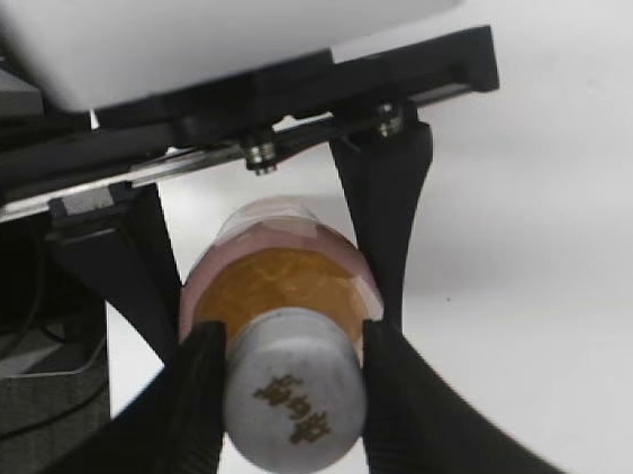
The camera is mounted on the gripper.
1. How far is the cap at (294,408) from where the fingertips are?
roughly 15 mm
